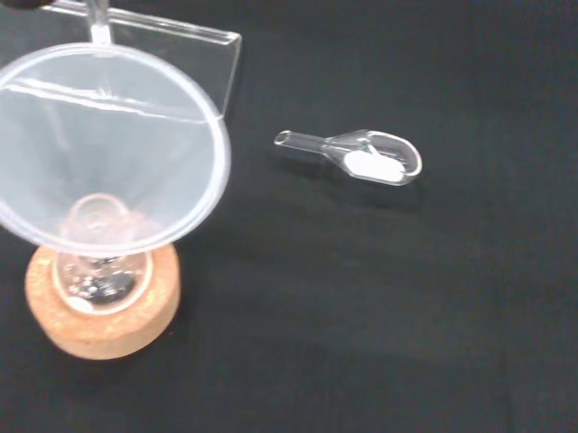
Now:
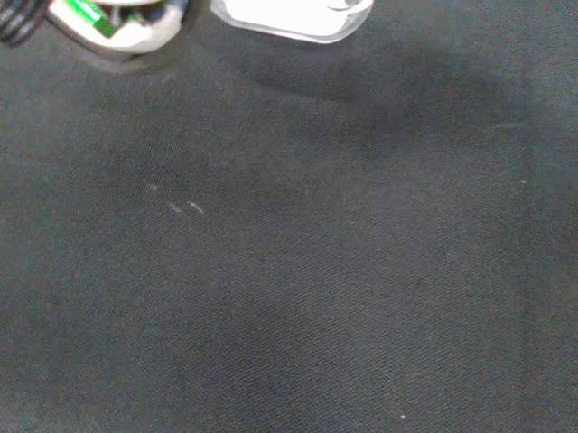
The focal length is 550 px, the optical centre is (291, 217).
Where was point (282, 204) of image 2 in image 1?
[392, 256]
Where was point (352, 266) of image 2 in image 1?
[428, 282]
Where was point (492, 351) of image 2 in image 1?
[491, 315]
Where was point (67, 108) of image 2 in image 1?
[287, 214]
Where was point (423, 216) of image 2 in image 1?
[454, 260]
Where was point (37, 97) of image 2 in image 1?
[272, 209]
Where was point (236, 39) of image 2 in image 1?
[355, 179]
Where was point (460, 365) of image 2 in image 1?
[478, 321]
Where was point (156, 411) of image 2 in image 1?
[360, 343]
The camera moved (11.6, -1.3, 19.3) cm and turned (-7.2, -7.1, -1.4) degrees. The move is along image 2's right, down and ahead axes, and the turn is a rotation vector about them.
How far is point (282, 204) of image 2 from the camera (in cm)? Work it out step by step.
In image 1: (392, 256)
Lens distortion: small
Corrected for the turn = (392, 256) rotated by (7.2, 7.1, 1.4) degrees = (464, 190)
Parallax in x = 464 − 282 = 182 px
Pixels from centre = 464 − 291 = 173 px
Depth = (focal length × move right − pixels from centre × move ahead) ÷ parallax = (550 × 11.6 − 173 × 19.3) ÷ 182 = (6380 − 3338.9) ÷ 182 = 3041.1 ÷ 182 = 16.7 cm
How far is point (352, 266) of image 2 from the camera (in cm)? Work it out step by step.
In image 1: (428, 282)
Lens distortion: small
Corrected for the turn = (428, 282) rotated by (7.2, 7.1, 1.4) degrees = (501, 218)
Parallax in x = 501 − 352 = 149 px
Pixels from centre = 501 − 291 = 210 px
Depth = (focal length × move right − pixels from centre × move ahead) ÷ parallax = (550 × 11.6 − 210 × 19.3) ÷ 149 = (6380 − 4053) ÷ 149 = 2327 ÷ 149 = 15.6 cm
